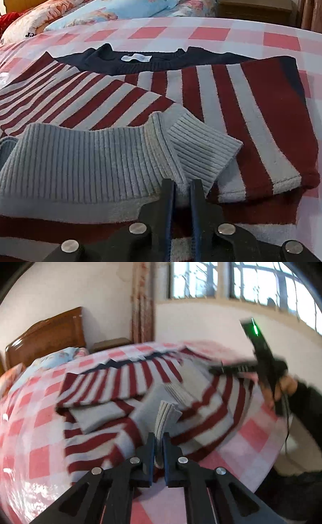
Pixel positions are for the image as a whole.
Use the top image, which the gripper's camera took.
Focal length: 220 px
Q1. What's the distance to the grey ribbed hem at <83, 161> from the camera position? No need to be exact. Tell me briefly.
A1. Estimated at 0.14 m.

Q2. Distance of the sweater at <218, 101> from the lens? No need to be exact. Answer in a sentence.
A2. Its depth is about 0.18 m.

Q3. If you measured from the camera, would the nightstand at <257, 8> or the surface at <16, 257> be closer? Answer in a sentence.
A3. The surface at <16, 257> is in front.

